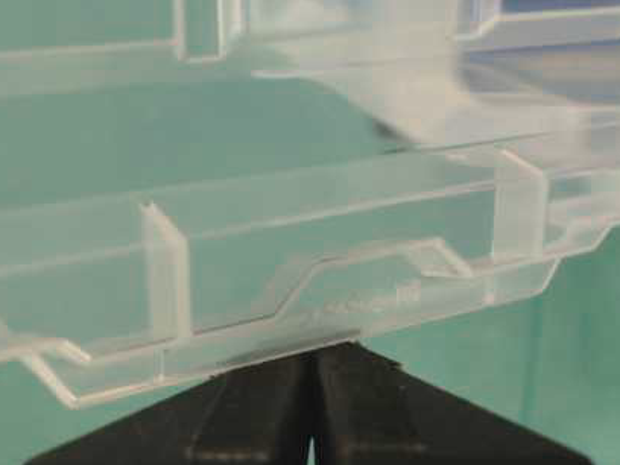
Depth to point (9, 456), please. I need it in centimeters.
Depth: 36.6 centimeters.
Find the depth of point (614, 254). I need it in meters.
About 0.404 meters from the camera.
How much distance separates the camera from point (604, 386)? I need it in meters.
Somewhere near 0.420 meters.
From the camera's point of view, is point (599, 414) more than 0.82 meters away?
no
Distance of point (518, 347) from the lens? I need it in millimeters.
It's roughly 405 millimeters from the lens.
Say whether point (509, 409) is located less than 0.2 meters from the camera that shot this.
no
